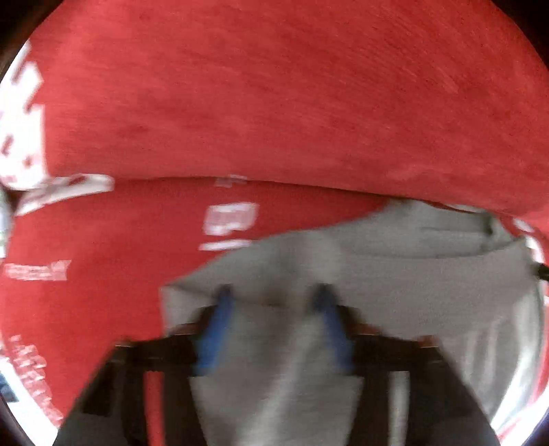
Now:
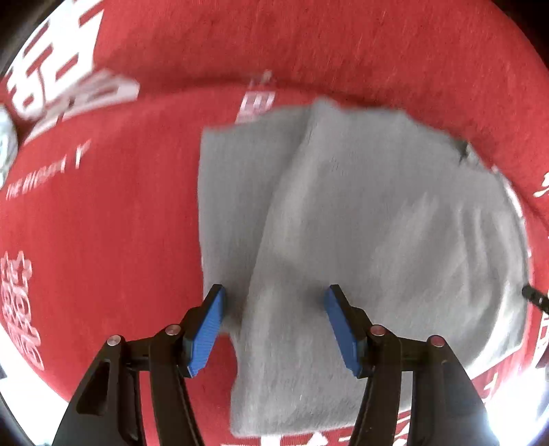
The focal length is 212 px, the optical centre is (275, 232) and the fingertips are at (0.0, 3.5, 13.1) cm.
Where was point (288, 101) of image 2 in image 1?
[270, 202]
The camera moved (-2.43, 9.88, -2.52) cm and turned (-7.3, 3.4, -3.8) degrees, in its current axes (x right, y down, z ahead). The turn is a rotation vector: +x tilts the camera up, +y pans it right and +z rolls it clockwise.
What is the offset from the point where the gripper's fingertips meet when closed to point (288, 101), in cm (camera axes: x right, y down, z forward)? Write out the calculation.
Same point in image 1: (270, 202)
Lens distortion: too large to triangulate
Depth ≈ 21.2 cm
Right of the camera ≈ 1.4 cm
Down from the camera ≈ -15.2 cm
From the fingertips = (right, down, depth) − fingertips = (1.4, -15.2, 21.2) − (0.0, 3.5, 13.1) = (1.4, -18.7, 8.1) cm
Would closing now pinch that exact spot? no
